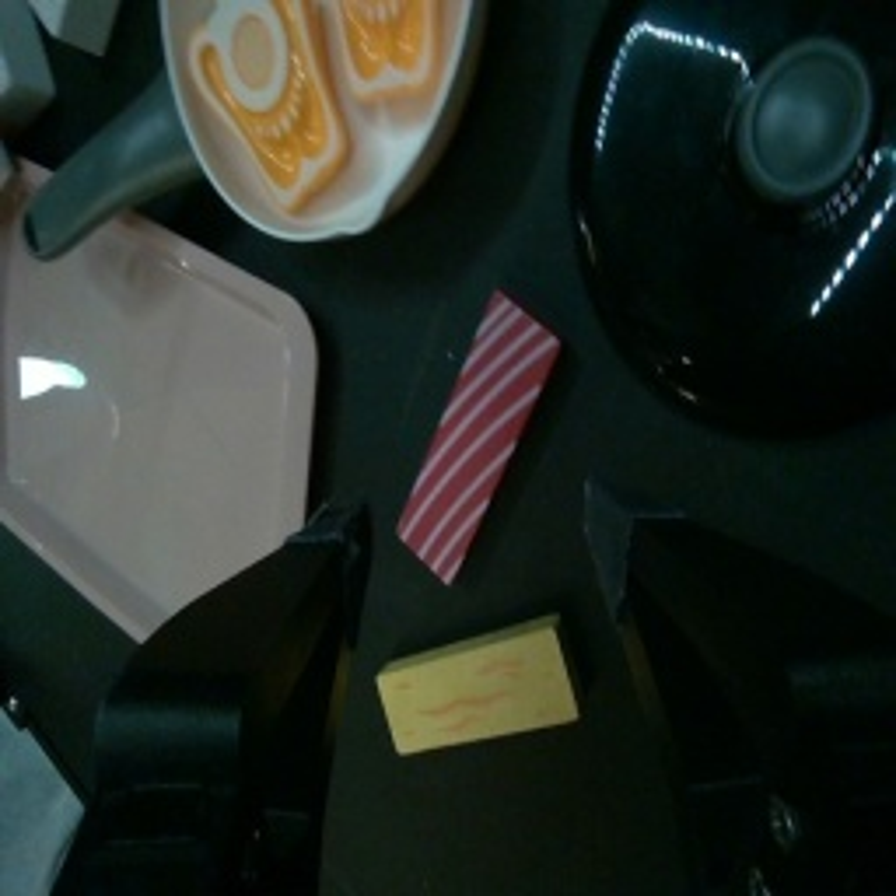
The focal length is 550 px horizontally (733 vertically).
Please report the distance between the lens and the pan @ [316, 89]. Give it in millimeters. 170 mm
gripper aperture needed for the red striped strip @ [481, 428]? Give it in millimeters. 26 mm
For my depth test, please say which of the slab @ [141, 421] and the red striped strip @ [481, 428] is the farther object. the slab
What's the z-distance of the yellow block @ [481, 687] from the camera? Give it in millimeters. 185 mm
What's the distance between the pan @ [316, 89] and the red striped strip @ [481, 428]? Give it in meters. 0.09 m
